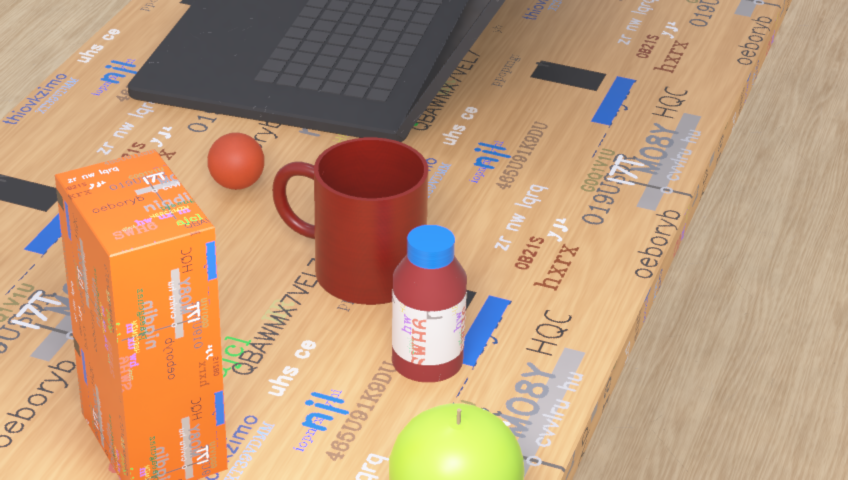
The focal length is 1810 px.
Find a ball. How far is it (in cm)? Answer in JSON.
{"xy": [235, 161], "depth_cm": 133.6}
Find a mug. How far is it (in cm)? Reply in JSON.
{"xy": [357, 225], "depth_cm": 121.6}
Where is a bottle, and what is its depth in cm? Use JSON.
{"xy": [429, 307], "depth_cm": 115.2}
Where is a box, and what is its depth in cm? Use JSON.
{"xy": [144, 317], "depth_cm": 101.9}
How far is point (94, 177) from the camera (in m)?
1.046
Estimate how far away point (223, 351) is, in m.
1.209
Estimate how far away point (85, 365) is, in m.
1.109
